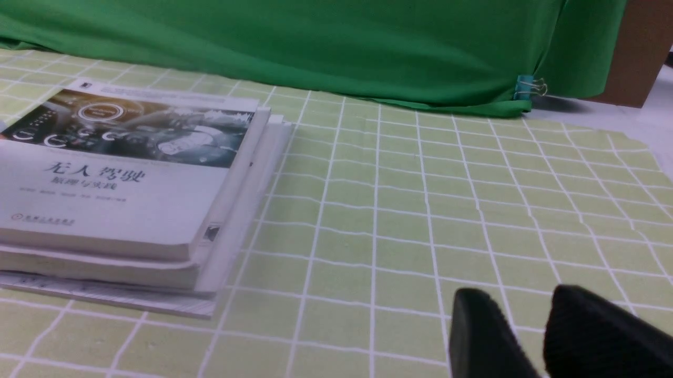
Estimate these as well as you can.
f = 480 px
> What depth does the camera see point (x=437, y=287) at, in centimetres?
The camera is 34.0 centimetres from point (x=437, y=287).
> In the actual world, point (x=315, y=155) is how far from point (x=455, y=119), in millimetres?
It's about 213 millimetres.
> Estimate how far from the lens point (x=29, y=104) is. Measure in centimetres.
The camera is 51.8 centimetres from point (x=29, y=104).
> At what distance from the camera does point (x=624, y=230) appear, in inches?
Depth: 16.8 inches.
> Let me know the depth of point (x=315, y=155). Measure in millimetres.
It's about 488 millimetres away.
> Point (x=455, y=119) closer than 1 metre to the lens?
Yes
